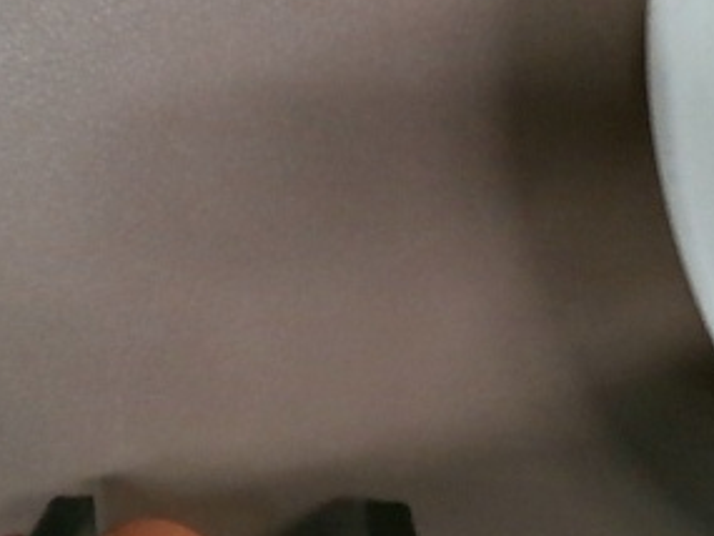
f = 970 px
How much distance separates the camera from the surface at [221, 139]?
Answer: About 15cm
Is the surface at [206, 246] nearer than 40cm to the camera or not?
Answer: Yes
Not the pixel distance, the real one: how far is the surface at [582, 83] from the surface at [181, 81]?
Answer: About 6cm
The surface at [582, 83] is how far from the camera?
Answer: About 15cm
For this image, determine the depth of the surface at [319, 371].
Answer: About 16cm
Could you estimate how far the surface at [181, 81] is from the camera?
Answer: About 15cm
